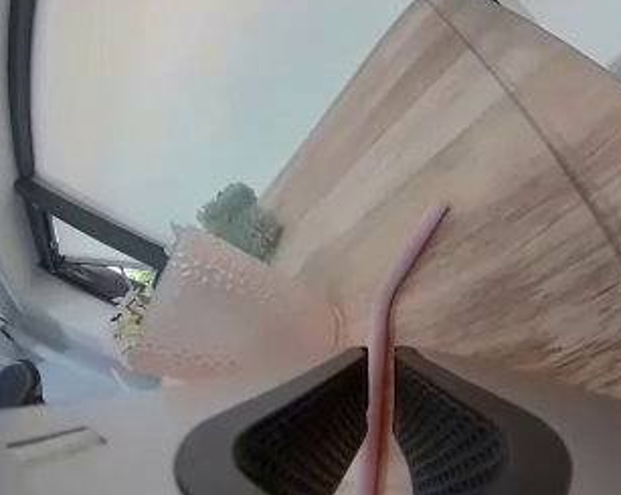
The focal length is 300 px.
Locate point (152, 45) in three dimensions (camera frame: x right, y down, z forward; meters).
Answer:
(-0.503, -0.573, 0.789)

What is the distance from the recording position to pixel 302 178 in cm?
43.2

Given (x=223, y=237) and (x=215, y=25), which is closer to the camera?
(x=223, y=237)

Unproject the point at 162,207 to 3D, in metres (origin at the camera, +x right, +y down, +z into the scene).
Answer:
(-0.662, -0.165, 1.360)

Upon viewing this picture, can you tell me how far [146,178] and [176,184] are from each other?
14.0cm

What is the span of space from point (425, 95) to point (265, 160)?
92.0 centimetres

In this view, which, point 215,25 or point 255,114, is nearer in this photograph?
point 215,25

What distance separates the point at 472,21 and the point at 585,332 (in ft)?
0.800

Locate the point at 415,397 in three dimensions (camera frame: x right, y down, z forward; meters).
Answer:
(0.031, 0.049, 0.090)

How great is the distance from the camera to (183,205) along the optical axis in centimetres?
132.6

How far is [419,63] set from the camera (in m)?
0.237

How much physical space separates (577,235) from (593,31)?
0.979 meters

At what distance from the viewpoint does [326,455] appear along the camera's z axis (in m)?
0.092

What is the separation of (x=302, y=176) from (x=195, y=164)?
0.845 metres

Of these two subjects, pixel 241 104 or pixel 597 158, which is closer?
pixel 597 158

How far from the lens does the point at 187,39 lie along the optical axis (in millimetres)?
762

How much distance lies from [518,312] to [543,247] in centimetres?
2.4

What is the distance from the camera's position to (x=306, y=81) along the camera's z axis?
81.4cm

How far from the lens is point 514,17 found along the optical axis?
0.134 meters

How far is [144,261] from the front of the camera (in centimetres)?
159.4

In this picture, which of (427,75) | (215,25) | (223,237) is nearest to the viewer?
(427,75)

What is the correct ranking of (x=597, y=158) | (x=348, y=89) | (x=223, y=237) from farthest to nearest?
(x=348, y=89), (x=223, y=237), (x=597, y=158)

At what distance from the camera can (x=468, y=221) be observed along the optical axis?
0.121 m
